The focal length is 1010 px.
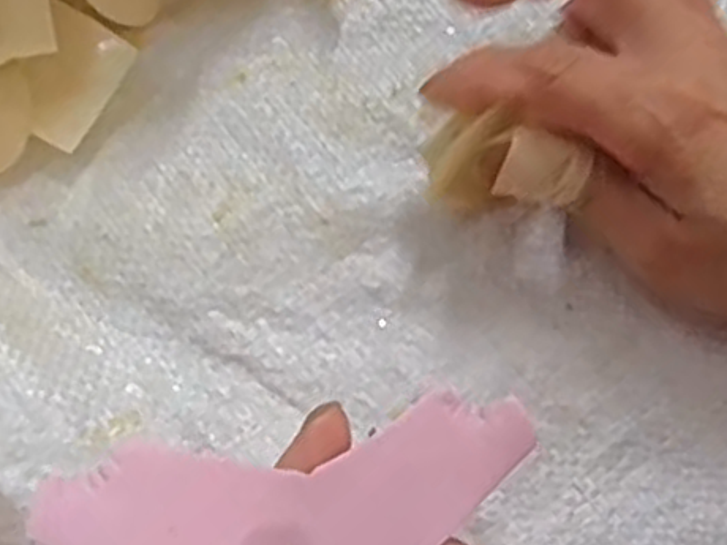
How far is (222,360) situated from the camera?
29.8 cm

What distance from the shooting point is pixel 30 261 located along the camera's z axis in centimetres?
30.6

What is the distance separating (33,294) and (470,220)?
134 millimetres

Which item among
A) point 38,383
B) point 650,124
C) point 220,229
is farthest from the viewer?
point 220,229

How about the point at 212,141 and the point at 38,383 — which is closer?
the point at 38,383

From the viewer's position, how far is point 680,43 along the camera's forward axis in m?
0.27

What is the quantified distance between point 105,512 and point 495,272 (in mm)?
143

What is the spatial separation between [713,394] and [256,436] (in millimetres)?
132

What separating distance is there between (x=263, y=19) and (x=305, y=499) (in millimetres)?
171

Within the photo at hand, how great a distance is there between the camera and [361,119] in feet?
1.05

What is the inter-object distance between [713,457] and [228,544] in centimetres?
14.7

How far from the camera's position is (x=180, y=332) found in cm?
30.1

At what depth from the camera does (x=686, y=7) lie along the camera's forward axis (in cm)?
27.4

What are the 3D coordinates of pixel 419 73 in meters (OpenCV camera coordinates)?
(0.018, -0.063, 0.326)

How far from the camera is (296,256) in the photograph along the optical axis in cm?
30.7

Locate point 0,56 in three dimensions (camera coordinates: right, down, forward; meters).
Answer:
(-0.103, -0.061, 0.287)

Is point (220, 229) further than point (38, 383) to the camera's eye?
Yes

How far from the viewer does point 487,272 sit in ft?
1.01

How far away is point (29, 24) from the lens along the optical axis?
0.29 metres

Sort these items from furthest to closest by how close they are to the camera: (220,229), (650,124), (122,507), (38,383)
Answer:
1. (220,229)
2. (38,383)
3. (650,124)
4. (122,507)

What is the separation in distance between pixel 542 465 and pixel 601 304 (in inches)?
2.03

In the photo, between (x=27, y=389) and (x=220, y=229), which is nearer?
(x=27, y=389)

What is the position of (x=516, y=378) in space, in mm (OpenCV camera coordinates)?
(44, 31, 295)
